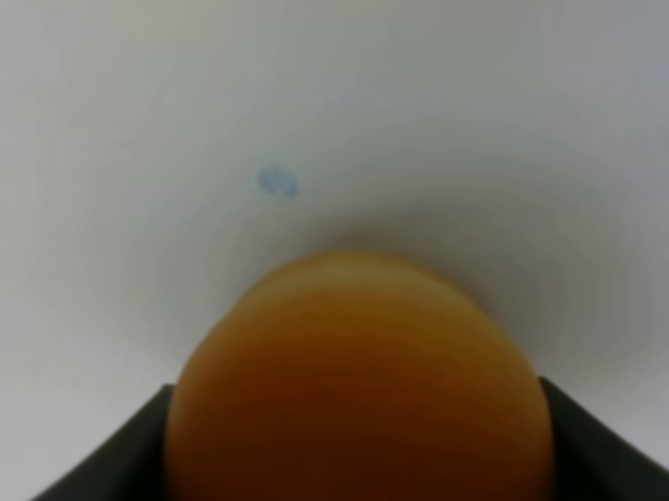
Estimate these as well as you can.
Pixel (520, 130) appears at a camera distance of 11.0 cm.
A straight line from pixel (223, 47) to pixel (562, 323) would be 8.1 cm long.
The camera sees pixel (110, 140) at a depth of 11.7 cm.
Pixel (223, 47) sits 10.9 cm from the camera.
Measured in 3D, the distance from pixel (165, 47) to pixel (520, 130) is 6.3 cm.
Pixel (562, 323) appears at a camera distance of 12.3 cm.
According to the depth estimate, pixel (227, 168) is 11.8 cm from the camera.
